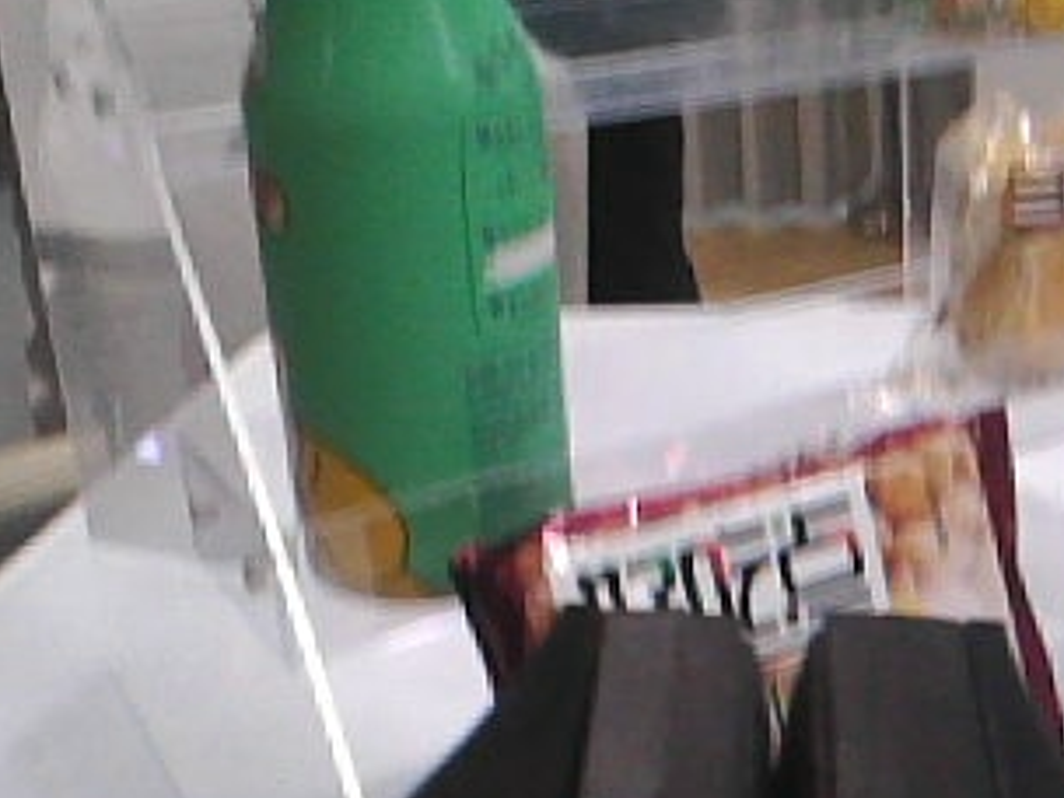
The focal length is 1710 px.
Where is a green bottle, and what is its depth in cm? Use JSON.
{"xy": [404, 180], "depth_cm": 36.3}
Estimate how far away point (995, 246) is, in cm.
47.3
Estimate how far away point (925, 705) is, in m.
0.10
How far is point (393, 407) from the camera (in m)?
0.38
